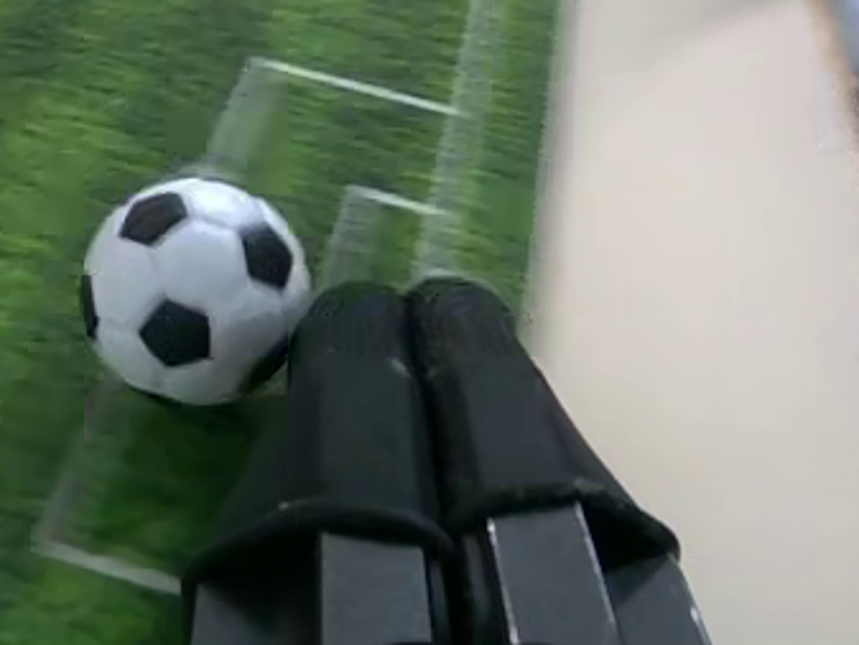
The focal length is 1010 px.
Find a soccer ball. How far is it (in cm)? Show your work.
Location: (194, 286)
Opposite edges: (149, 390), (236, 189)
Apparent size = sqrt((236 - 149)^2 + (390 - 189)^2) = 219 px
Actual size: about 2.1 cm
Depth = focal length * actual size / apparent size = 1010 * 2.1 / 219 = 9.7 cm
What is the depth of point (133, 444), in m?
0.10
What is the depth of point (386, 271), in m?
0.12
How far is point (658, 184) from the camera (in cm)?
14.0
